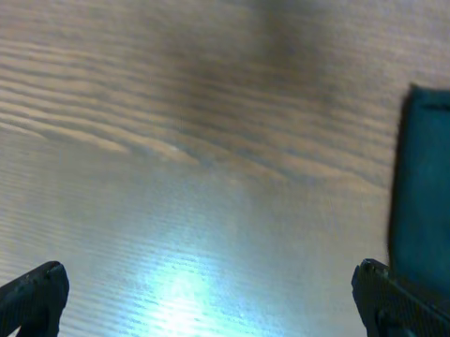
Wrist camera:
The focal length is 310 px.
Question: What is the fingertip distance to the navy garment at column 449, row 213 in inches?
Answer: 9.8

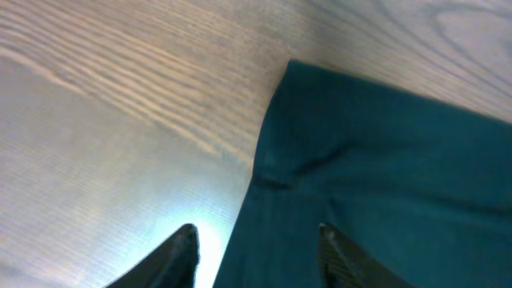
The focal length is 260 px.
Question: What is the fingertip distance to the navy garment at column 382, row 163 in inches?
Answer: 9.3

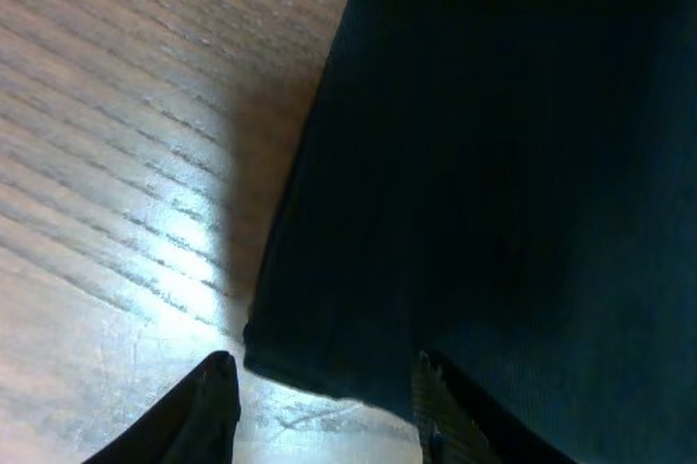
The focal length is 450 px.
Question: What is the fingertip distance to the navy garment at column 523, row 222 in inches?
Answer: 2.2

